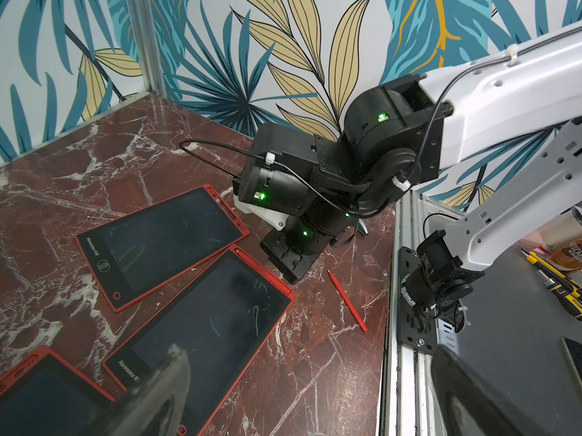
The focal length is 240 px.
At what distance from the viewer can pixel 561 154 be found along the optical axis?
9.40 inches

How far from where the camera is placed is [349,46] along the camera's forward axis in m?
0.504

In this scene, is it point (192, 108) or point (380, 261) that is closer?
point (380, 261)

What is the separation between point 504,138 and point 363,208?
12.2 cm

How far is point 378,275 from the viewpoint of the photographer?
18.86 inches

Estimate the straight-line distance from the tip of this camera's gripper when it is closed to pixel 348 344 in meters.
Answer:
0.336

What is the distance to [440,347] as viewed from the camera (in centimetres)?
8.6

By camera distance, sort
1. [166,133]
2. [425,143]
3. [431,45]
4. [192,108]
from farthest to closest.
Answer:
[192,108] → [166,133] → [431,45] → [425,143]

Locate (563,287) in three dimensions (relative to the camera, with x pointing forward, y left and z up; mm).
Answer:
(530, -649, -156)

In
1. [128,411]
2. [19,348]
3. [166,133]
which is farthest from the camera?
[166,133]

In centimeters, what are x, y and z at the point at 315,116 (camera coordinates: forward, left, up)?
(63.1, -6.5, 24.6)

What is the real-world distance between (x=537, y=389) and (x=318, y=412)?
401mm

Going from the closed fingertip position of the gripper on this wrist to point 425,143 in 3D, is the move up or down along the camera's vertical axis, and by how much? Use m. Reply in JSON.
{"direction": "up", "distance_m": 0.103}

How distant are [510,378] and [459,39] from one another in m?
0.582

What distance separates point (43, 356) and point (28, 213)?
224 mm

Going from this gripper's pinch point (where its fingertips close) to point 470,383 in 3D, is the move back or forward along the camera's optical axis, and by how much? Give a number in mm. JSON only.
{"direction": "back", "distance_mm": 26}

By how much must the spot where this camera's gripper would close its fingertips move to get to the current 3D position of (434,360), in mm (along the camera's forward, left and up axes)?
(-7, -46, 0)

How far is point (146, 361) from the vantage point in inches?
12.79

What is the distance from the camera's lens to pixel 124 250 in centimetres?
40.5

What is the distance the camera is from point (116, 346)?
332mm

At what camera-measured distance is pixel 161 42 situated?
25.42 inches

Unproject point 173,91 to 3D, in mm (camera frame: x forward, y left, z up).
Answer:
(726, 332, 340)

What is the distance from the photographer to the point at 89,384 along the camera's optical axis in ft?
0.992

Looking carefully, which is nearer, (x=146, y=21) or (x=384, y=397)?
(x=384, y=397)

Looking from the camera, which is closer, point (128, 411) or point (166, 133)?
point (128, 411)

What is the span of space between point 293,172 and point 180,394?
155 mm

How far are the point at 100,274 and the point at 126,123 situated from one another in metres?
0.359
